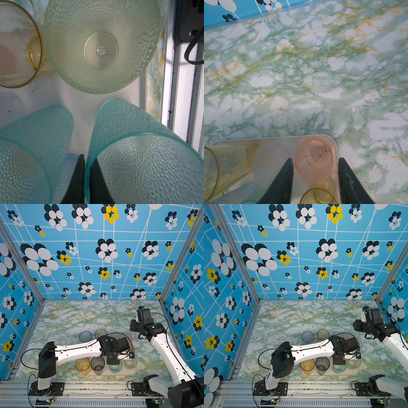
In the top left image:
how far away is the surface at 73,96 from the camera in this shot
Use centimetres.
About 18.5 cm from the camera.
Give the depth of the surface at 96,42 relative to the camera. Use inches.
Close to 6.4 in.
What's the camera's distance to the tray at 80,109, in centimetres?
Looks like 19.1 cm.
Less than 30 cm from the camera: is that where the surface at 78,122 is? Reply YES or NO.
YES
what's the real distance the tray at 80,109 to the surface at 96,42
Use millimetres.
Around 101 mm, point to point.
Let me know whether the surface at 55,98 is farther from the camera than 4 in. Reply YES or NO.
YES
